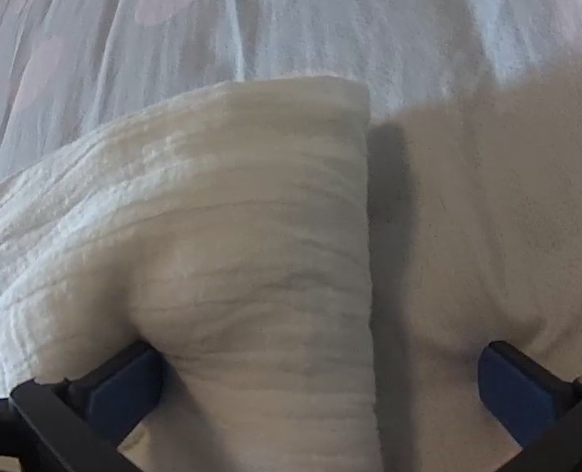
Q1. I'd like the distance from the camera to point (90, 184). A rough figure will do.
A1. 14 cm.

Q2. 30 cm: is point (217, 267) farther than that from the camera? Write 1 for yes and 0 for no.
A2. 0

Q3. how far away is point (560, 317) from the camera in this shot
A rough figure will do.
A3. 13 cm.

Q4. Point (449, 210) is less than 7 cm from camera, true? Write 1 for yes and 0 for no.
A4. 0

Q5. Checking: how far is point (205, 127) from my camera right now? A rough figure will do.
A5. 13 cm.

